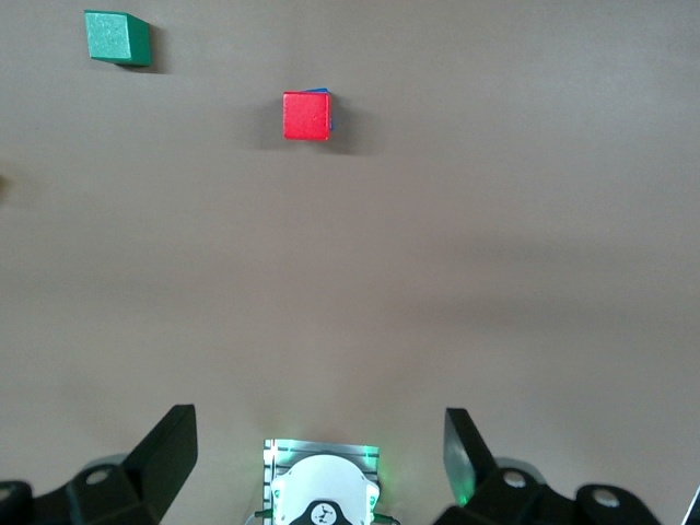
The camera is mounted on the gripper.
Input: Work out how far the spot at <608, 196> is from the camera's viewpoint. (in inches)
Output: 22.8 inches
Input: Is the spot at <316, 419> nearer to the camera than the spot at <339, 76>, or the other way round?
Output: the spot at <339, 76>
Input: depth from camera for the spot at <272, 249>
(in inches)
Output: 23.8 inches
Input: How far is the spot at <271, 76> from me, looking through this camera? (in inches)
Output: 21.1 inches
Input: At what distance from the camera does the spot at <613, 27> appear? (in inches)
Output: 20.3 inches
Input: Estimate the true distance between the spot at <95, 310> and the spot at <271, 76>. (in inches)
Output: 17.1 inches
